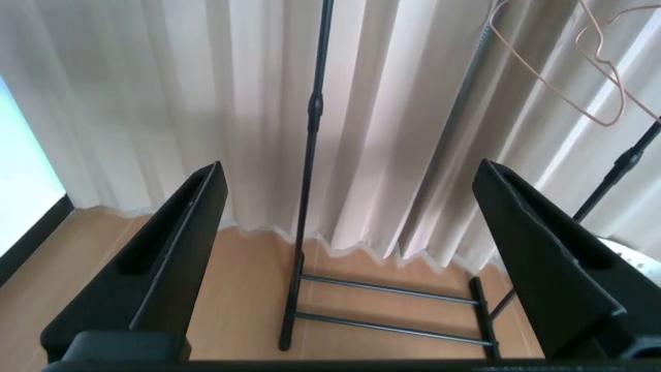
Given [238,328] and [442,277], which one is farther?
[442,277]

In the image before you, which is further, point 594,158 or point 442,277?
point 442,277

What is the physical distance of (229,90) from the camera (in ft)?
3.426

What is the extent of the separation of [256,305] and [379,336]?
0.466m

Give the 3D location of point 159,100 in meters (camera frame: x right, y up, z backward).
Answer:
(-0.556, 0.280, -1.104)

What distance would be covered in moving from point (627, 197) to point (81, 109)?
191.5cm

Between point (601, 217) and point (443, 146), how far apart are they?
71.7cm

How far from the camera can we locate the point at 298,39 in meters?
0.948

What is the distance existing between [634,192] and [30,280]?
217.6cm

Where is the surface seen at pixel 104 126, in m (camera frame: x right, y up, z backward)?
(-0.795, 0.211, -1.189)

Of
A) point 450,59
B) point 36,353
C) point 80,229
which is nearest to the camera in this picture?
point 450,59

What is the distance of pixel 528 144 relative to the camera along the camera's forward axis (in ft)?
3.598

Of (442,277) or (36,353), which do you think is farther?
(442,277)

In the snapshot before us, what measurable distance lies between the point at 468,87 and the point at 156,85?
37.43 inches

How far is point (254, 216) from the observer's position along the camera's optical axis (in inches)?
56.89

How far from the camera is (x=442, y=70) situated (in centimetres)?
94.3

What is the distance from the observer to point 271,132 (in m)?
1.185

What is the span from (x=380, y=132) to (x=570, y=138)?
1.862 ft

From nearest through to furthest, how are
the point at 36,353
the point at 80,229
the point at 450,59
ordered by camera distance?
the point at 450,59 → the point at 36,353 → the point at 80,229

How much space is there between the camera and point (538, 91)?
940mm

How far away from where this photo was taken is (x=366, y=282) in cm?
138.7

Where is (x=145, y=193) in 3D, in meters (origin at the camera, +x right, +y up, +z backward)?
(-0.773, -0.033, -1.415)

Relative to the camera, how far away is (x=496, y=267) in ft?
5.008
